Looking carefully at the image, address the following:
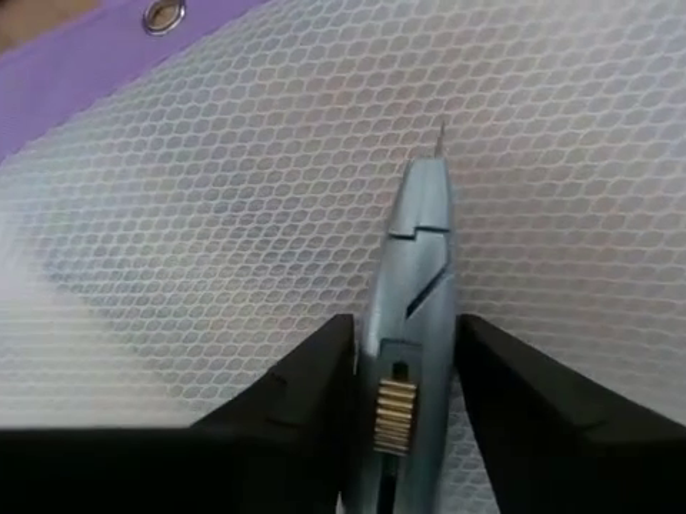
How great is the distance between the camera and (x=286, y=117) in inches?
4.46

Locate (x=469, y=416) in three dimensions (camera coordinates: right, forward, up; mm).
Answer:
(27, 96, -33)

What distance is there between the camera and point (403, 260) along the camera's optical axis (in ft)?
0.28

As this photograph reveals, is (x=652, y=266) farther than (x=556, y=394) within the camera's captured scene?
Yes

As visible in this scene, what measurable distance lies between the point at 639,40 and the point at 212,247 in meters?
0.11

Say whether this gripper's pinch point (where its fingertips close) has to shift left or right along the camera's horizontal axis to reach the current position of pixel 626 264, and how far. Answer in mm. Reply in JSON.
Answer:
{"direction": "right", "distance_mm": 45}

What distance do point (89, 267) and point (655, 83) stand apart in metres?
0.14

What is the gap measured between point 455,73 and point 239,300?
74 mm

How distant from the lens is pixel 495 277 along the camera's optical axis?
10.3 centimetres

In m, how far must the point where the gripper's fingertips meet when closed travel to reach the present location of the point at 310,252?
0.03

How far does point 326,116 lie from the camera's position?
0.11 metres

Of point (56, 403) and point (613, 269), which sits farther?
point (56, 403)

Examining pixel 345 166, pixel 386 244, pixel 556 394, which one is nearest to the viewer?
pixel 556 394

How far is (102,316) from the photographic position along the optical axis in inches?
4.86

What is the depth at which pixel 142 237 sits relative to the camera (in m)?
0.12

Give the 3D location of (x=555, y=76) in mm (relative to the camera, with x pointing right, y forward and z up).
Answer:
(48, 101, 40)

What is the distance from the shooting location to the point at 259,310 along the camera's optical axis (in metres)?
0.11

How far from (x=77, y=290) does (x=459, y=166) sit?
0.336 feet

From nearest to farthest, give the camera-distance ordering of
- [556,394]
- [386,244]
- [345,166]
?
[556,394] → [386,244] → [345,166]

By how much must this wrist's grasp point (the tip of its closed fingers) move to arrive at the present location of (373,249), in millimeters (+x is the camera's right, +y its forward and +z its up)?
(-9, 1, 20)

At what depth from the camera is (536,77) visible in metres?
0.10

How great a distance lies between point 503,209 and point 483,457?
0.05 m

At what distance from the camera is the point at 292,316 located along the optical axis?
0.370 feet

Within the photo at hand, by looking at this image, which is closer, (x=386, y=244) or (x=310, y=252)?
(x=386, y=244)

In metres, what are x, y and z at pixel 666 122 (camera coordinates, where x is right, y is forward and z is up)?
(0.071, 0.097, 0.029)

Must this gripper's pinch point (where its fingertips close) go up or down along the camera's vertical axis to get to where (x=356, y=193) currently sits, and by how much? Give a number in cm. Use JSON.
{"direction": "up", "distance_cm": 3.3}
